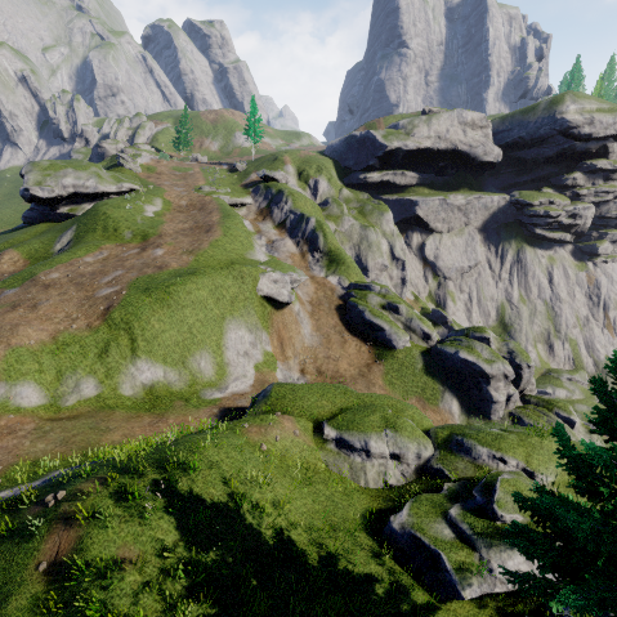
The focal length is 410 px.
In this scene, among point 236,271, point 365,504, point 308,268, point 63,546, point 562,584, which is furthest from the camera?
point 308,268

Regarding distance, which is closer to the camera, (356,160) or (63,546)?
(63,546)

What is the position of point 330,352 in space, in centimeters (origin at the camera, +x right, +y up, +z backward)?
(172, -353, -3515)

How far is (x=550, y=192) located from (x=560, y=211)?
4121 millimetres

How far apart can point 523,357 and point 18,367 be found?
34.4 meters

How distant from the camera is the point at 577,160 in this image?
66.4 metres

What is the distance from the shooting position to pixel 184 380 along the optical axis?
2707 centimetres

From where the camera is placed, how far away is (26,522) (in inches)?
529

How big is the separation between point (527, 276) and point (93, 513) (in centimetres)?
6971

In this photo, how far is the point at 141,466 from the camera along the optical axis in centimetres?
1455

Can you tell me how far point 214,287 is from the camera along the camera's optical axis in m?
30.4

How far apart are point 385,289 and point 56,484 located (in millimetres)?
30116

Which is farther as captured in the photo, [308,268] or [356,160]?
[356,160]

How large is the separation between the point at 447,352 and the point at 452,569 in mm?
20692

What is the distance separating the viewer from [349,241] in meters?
56.6

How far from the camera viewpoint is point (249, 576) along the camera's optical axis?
43.1ft

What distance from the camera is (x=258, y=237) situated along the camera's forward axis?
47.3 meters

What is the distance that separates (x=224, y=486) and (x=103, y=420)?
1086cm

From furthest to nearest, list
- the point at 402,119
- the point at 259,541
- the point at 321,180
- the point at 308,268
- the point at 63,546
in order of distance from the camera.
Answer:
the point at 402,119 > the point at 321,180 > the point at 308,268 > the point at 259,541 > the point at 63,546

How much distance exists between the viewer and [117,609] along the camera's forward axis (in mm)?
11129

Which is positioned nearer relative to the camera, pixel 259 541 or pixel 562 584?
pixel 562 584

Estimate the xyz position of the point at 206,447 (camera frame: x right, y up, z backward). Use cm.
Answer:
(-399, -533, -1613)

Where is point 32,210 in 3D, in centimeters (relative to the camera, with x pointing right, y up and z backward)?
(-3507, 1249, -4885)
